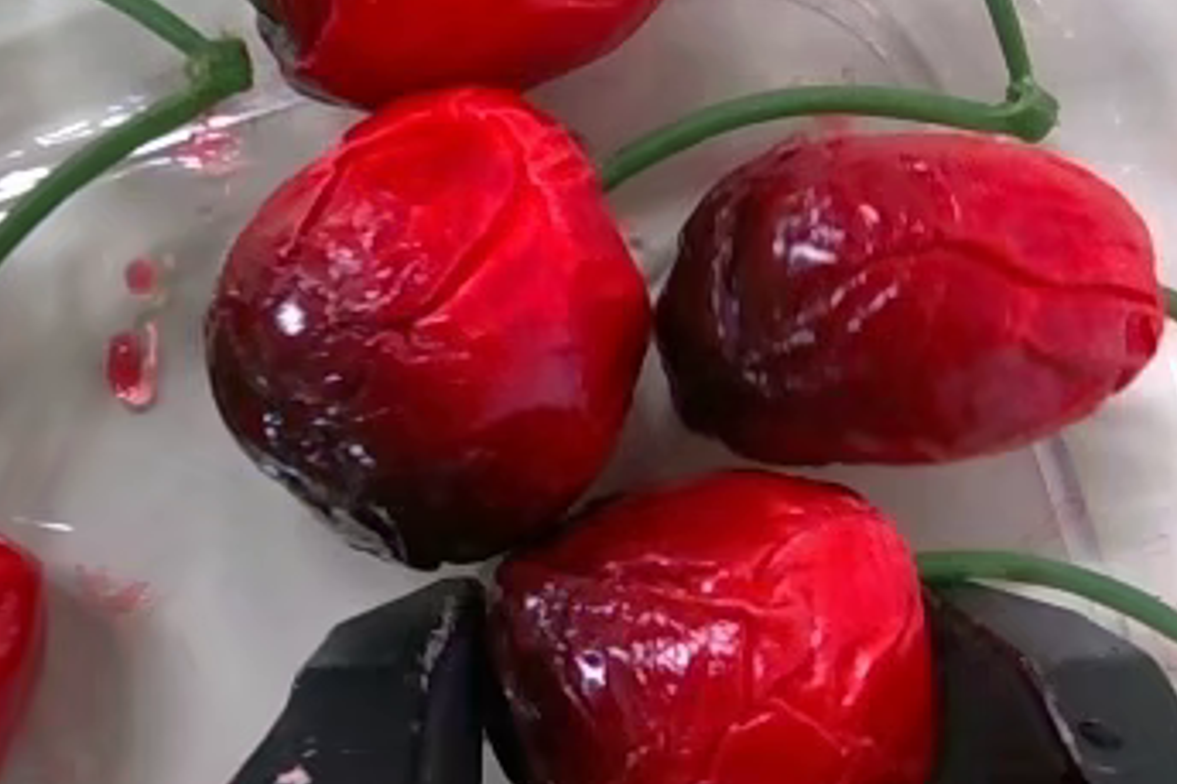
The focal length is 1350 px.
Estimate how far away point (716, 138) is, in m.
0.11
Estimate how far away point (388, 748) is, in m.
0.07
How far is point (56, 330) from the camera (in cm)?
10.5
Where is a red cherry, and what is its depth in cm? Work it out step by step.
Location: (716, 645)
Edges: (507, 715), (927, 634)
Span in the image = √((927 - 507)² + (715 - 634)²) = 428 px
Actual span ≈ 2.7 cm
Distance = focal length · actual span / span in the image = 1350 · 2.7 / 428 = 8.5 cm
